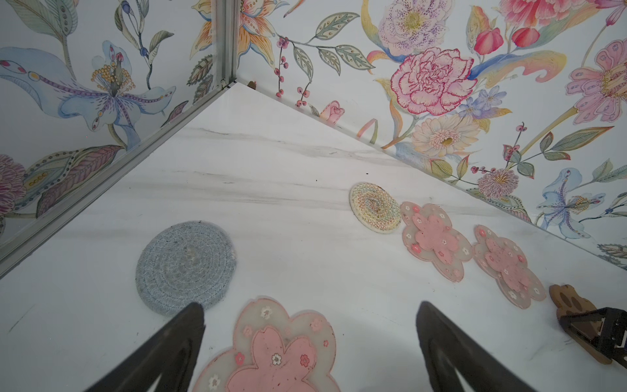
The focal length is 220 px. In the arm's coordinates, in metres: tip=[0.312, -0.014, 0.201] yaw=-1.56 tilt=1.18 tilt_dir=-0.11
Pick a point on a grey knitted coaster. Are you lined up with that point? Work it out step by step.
Grey knitted coaster: at (185, 266)
Spot straight below the gripper: (256, 360)
Gap right in the picture ≈ -0.096 m
Gap up in the picture ≈ 0.085 m
Picture right, in the arm's axes = (cos(yaw), sin(yaw)) = (cos(-1.56), sin(-1.56)) = (0.011, -1.000)
Picture up, in the arm's axes = (-sin(yaw), cos(yaw)) = (1.000, 0.011)
Move = gap right · picture right + gap up · picture up = -0.096 · (0.011, -1.000) + 0.085 · (1.000, 0.011) = (0.084, 0.097) m
Goal = tip + move = (0.312, -0.014) + (0.084, 0.097) = (0.396, 0.083) m
Length of the move = √(0.084² + 0.097²) = 0.128 m
Lined up (within 0.02 m)? 0.128 ≥ 0.02, so no
